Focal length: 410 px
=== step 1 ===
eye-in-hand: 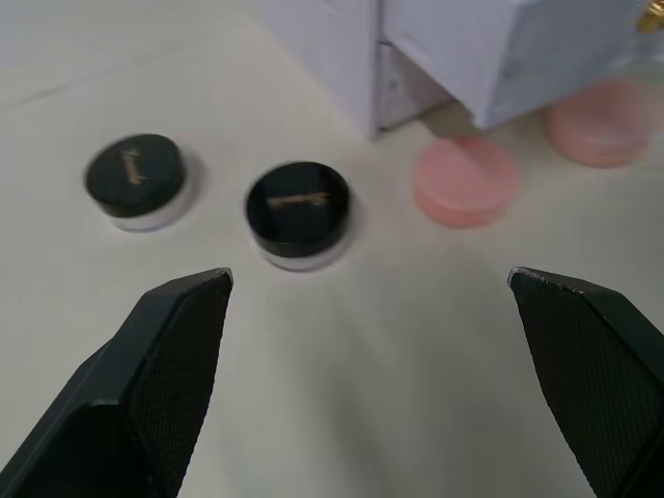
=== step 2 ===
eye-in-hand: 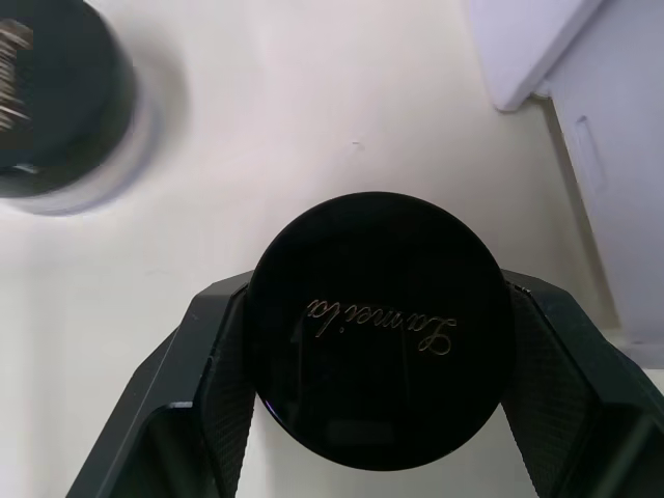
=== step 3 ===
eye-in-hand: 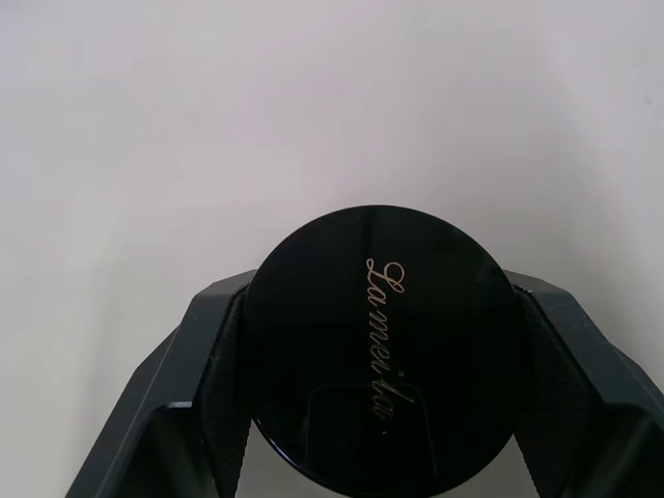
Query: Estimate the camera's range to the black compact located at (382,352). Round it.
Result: Approximately 7 centimeters.
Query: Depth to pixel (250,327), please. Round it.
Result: 7 centimeters.
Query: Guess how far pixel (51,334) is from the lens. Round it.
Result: 11 centimeters from the camera.
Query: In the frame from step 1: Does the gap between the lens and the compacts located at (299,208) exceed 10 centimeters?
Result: Yes
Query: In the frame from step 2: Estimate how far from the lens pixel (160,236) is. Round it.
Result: Pixel (160,236) sits about 12 centimeters away.
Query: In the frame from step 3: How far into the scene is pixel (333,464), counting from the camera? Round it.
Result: It's roughly 7 centimeters from the lens.
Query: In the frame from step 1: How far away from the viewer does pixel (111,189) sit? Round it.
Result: It's 22 centimeters away.
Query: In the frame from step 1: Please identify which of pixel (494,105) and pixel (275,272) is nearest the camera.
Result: Pixel (494,105) is in front.
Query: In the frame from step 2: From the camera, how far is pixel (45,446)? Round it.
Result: Pixel (45,446) sits about 10 centimeters away.
